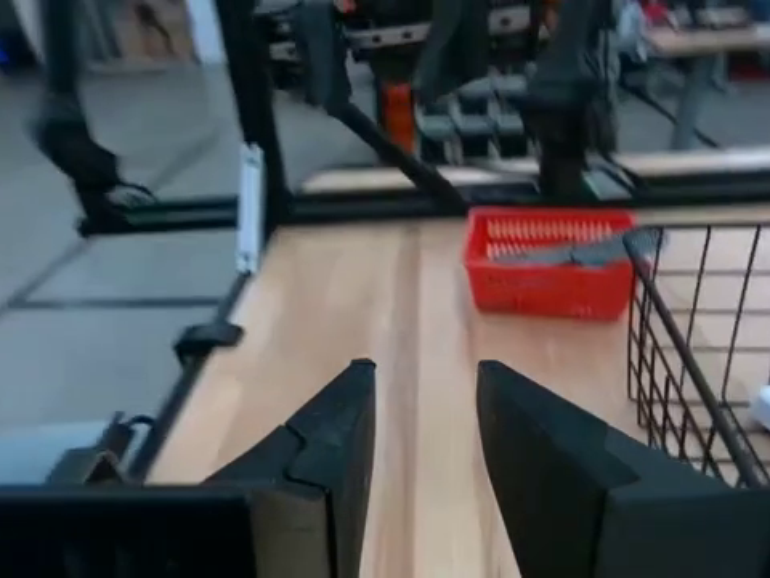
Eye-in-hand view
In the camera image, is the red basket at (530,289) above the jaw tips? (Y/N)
Y

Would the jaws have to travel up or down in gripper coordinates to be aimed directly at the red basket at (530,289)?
down

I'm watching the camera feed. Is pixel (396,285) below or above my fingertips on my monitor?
above

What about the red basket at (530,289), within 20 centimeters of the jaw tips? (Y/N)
N

